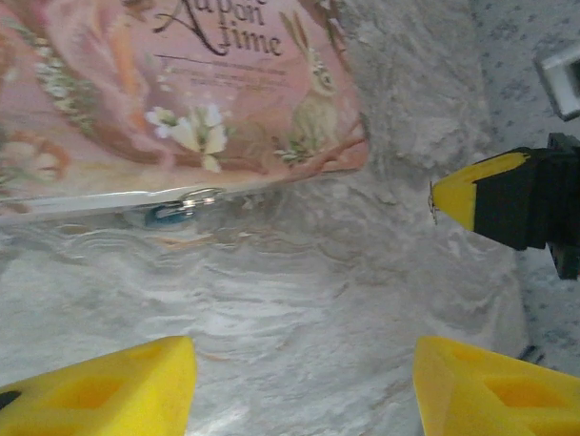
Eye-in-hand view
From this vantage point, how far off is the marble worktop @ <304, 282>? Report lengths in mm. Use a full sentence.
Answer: In this image, the depth of the marble worktop @ <304, 282> is roughly 310 mm.
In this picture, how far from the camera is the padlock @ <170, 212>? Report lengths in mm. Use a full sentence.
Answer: The distance from the camera to the padlock @ <170, 212> is 198 mm.
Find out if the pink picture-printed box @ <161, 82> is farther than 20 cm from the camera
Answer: no
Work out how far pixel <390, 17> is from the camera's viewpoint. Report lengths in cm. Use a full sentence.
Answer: Pixel <390, 17> appears at a camera distance of 46.5 cm.
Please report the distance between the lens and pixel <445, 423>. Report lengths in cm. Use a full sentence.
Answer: From where the picture was taken, pixel <445, 423> is about 7.4 cm away.
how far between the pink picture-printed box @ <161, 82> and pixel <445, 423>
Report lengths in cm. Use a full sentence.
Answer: A straight line from the pink picture-printed box @ <161, 82> to pixel <445, 423> would be 15.4 cm long.
